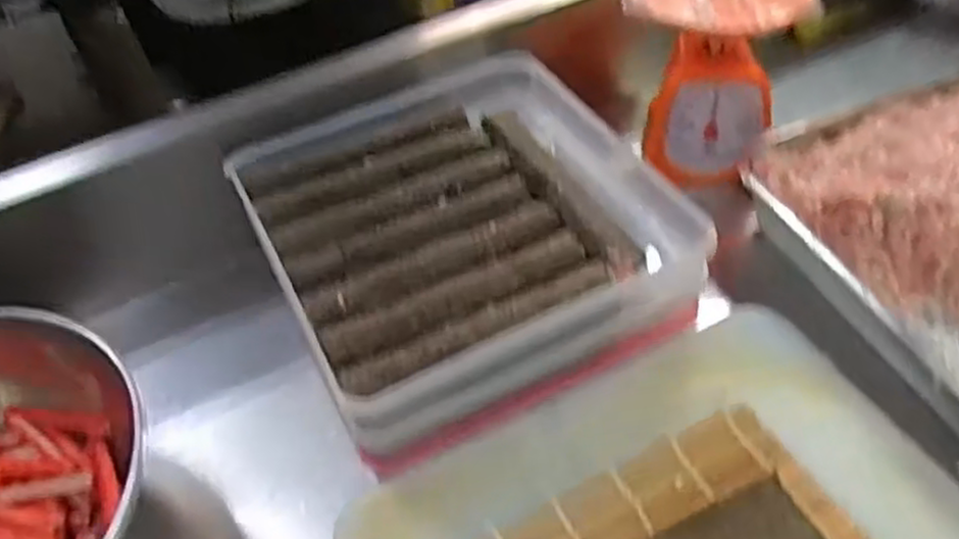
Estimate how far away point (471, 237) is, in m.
0.608
